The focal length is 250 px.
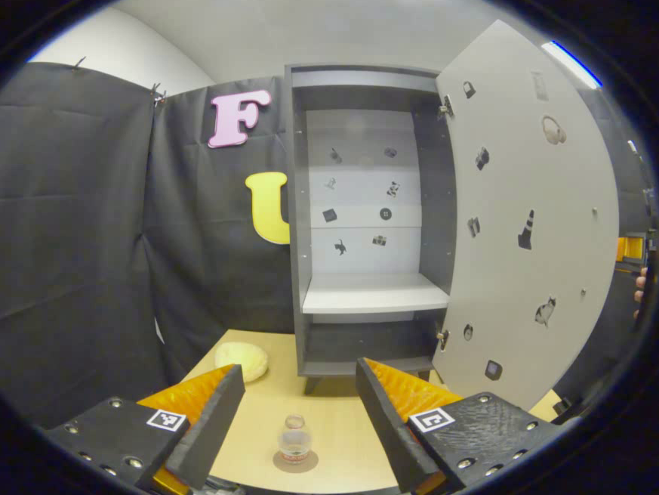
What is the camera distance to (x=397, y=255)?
73.1cm

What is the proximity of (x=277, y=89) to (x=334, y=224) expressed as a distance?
743 millimetres

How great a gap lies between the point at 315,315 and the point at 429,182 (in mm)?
570

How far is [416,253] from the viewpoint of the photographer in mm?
726

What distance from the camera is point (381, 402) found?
9.1cm

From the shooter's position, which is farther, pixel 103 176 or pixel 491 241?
pixel 103 176

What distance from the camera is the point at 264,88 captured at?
817 millimetres

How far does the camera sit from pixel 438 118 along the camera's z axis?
18.56 inches

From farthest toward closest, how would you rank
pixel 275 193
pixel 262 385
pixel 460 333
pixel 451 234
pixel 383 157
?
pixel 275 193, pixel 383 157, pixel 262 385, pixel 451 234, pixel 460 333

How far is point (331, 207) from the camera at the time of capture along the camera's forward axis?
0.714m

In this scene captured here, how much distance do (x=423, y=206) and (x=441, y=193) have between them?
0.462 feet

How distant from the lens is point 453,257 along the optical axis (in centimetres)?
49.0

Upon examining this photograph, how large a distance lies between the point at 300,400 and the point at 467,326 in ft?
1.532

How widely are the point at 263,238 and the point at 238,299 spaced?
289mm

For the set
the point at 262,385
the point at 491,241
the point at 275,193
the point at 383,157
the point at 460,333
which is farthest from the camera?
the point at 275,193

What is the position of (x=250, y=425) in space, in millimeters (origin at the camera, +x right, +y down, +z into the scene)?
(-170, 489, 409)

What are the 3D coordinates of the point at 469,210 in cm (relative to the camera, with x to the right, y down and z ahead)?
(27.0, -7.8, 40.1)

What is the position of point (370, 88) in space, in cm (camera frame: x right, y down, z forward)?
(10.3, -39.3, 42.0)

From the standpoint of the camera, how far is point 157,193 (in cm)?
78.3

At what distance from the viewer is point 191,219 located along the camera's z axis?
32.37 inches

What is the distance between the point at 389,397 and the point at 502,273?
1.045 feet

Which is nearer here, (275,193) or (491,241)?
(491,241)
